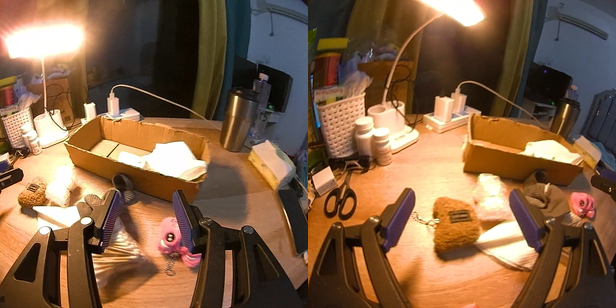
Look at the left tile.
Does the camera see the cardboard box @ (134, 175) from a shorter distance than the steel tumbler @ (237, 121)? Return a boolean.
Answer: True
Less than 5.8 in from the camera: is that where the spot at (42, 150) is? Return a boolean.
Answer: False
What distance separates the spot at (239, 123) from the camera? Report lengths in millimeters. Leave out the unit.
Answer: 309
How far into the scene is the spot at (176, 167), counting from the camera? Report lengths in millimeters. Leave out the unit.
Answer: 213
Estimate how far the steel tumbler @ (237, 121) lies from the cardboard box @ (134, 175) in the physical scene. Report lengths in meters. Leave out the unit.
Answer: 0.276
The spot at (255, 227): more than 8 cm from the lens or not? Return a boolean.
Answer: True
